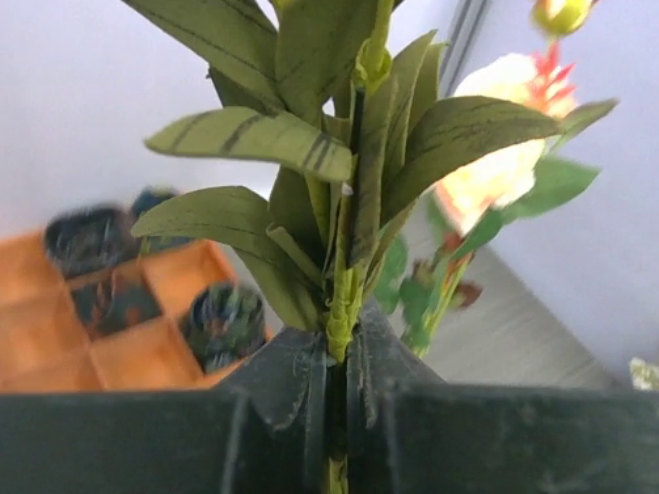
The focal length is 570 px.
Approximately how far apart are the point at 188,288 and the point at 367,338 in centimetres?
58.1

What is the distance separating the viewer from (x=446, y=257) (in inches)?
12.51

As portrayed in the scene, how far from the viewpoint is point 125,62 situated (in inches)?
22.15

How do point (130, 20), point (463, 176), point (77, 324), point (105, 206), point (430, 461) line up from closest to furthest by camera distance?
point (430, 461) < point (463, 176) < point (130, 20) < point (77, 324) < point (105, 206)

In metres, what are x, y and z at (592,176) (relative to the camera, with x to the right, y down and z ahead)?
(0.135, -0.036, 0.285)

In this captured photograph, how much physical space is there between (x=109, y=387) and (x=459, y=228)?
17.00 inches

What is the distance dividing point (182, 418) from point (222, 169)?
729mm

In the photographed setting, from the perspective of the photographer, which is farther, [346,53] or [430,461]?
[346,53]

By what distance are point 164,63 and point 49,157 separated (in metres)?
0.154

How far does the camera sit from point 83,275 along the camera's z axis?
609mm

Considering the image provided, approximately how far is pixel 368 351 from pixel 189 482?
0.226 feet

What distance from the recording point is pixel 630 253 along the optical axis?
688 mm

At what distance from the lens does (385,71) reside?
8.4cm

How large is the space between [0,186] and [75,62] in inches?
6.15

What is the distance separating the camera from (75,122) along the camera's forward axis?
1.900 feet

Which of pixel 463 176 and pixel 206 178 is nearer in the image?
pixel 463 176

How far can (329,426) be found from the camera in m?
0.087

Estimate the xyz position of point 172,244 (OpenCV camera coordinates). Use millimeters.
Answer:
(-185, -3, 672)

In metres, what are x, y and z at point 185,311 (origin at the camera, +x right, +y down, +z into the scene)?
(-0.156, 0.069, 0.619)

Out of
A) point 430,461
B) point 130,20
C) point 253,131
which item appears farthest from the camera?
point 130,20

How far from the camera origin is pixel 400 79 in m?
0.089

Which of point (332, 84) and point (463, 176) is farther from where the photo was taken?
point (463, 176)

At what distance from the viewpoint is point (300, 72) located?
0.274 feet
